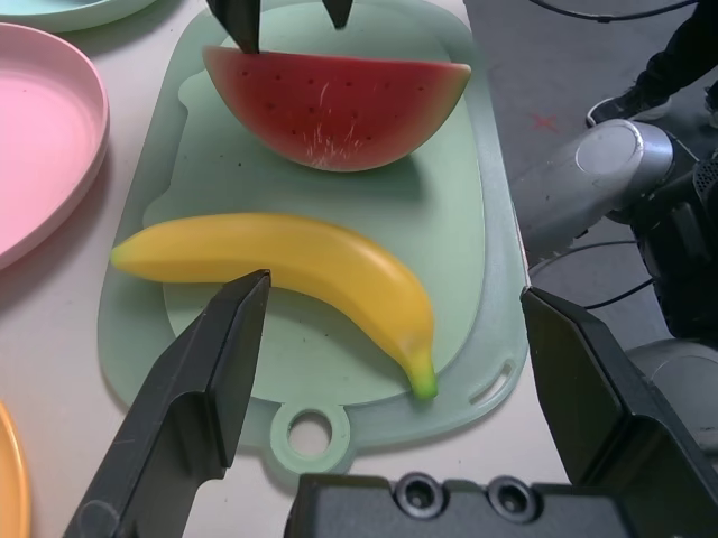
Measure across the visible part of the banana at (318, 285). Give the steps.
Physical span ≈ 14.0 cm
Edges: (168, 221), (432, 334)
Span in pixels = √((432 − 168)² + (334 − 221)²) = 287 px
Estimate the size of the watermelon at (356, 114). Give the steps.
Physical span ≈ 12.2 cm
Edges: (227, 106), (445, 120)
Span in pixels = √((445 − 227)² + (120 − 106)²) = 218 px
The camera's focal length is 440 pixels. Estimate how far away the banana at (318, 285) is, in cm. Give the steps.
Depth = focal length × physical span ÷ span in pixels = 440 × 14.0 ÷ 287 = 21.5 cm
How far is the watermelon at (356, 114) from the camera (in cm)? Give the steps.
Depth = focal length × physical span ÷ span in pixels = 440 × 12.2 ÷ 218 = 24.6 cm
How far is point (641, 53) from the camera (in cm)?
149.8
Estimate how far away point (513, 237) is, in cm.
25.8
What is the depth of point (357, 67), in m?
0.226
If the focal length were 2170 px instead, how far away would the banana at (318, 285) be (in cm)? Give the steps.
Depth = focal length × physical span ÷ span in pixels = 2170 × 14.0 ÷ 287 = 105.9 cm
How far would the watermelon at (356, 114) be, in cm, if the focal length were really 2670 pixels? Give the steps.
Depth = focal length × physical span ÷ span in pixels = 2670 × 12.2 ÷ 218 = 149.4 cm
